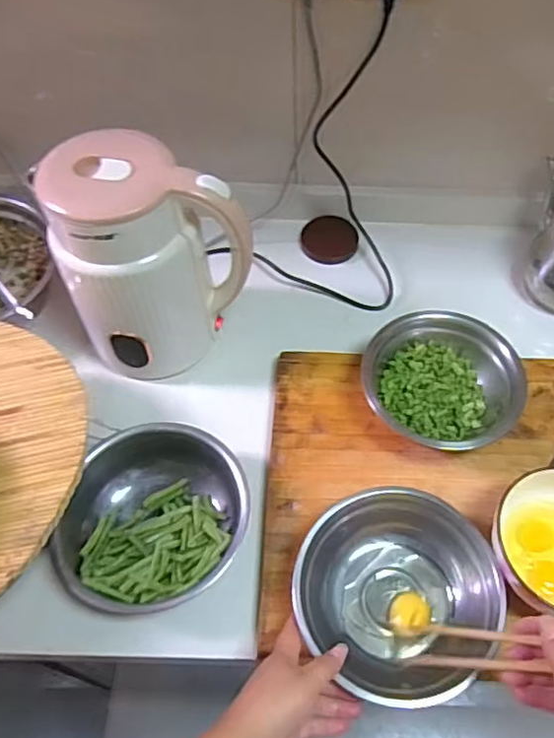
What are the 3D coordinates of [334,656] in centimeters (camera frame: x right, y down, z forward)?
(4.8, 23.4, 49.9)

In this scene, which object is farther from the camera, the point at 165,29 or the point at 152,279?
the point at 165,29

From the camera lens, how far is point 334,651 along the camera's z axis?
1.665 ft

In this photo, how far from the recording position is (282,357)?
29.41 inches

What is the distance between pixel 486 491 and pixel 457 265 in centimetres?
41.9

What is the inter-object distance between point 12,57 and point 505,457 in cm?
101.3

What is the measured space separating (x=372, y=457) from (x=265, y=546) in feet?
0.488

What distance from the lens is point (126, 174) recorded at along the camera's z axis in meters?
0.584

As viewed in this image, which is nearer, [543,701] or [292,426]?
[543,701]

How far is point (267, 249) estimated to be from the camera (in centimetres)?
86.3

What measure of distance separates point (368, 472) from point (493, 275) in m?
0.432

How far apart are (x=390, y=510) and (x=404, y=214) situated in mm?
526

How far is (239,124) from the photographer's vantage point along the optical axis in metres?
1.273

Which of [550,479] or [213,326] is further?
[213,326]

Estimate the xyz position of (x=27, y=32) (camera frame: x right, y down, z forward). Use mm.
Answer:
(-412, -558, 1046)

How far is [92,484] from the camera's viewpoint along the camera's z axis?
2.102 ft

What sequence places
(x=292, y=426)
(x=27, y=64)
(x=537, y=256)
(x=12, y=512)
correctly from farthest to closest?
(x=27, y=64) → (x=537, y=256) → (x=292, y=426) → (x=12, y=512)

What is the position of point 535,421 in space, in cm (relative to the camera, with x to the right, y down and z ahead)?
(30.0, 6.0, 69.2)

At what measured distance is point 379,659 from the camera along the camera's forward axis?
22.16 inches

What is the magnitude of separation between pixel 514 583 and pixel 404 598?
0.105 m

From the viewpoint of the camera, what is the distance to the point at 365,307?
0.816 m

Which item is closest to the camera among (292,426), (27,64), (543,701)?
(543,701)

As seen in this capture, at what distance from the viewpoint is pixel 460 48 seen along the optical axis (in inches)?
40.31
